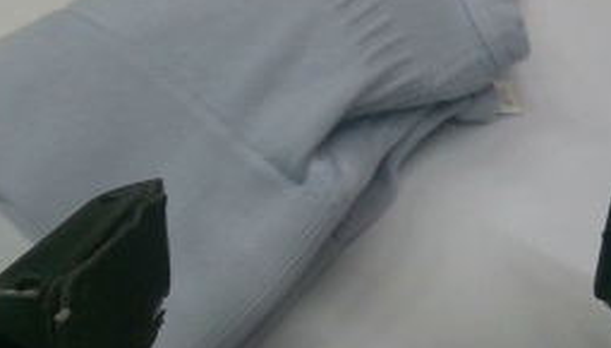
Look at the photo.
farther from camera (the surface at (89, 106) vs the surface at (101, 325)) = The surface at (89, 106)
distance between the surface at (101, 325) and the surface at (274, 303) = 0.072 metres
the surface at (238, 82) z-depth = 0.151 metres
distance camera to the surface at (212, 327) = 0.137 metres
